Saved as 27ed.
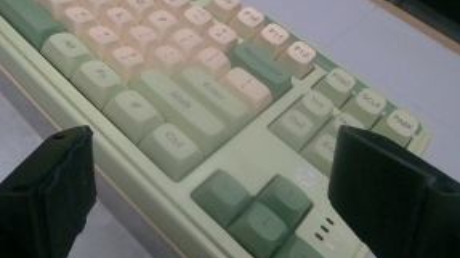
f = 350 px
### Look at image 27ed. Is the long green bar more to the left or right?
left

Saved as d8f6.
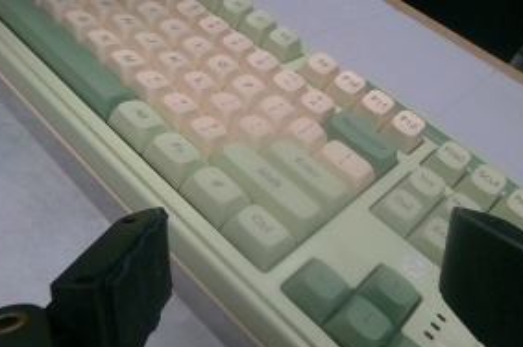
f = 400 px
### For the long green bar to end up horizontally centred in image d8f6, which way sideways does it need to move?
right

